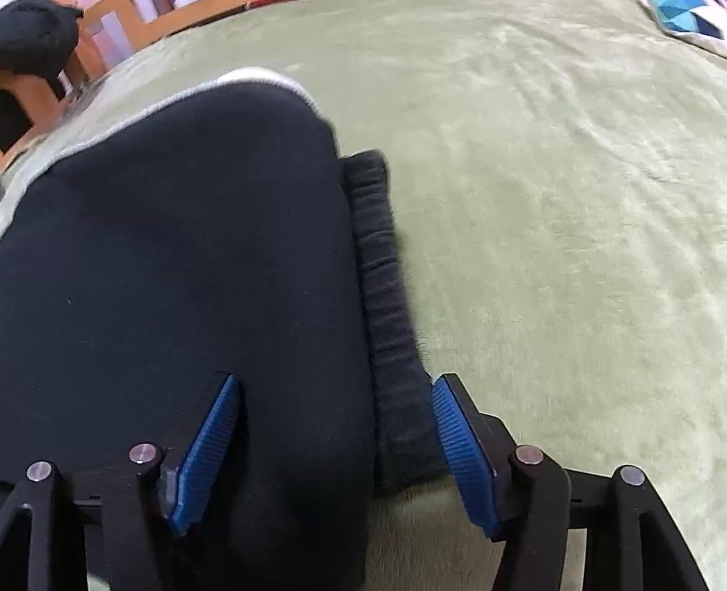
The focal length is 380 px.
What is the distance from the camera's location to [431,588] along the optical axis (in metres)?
0.111

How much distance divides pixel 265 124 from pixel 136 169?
8.4cm

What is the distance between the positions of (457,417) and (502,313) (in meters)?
0.095

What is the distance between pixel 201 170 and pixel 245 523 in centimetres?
14.5

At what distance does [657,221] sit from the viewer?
0.187 m

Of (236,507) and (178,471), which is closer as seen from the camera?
(178,471)

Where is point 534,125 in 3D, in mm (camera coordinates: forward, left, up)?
(262, -141, 135)

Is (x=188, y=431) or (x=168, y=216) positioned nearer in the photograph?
(x=188, y=431)

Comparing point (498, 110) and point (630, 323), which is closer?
point (630, 323)

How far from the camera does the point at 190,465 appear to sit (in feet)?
0.229

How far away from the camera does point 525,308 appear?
17.6 centimetres

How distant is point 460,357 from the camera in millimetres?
168

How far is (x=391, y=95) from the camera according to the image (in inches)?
12.65

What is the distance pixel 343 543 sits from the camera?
0.091 metres

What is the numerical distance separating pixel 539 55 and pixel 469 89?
14.0 centimetres

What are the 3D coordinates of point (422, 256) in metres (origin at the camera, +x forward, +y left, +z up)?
(0.206, -0.032, 0.022)

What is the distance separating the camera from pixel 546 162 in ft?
0.769
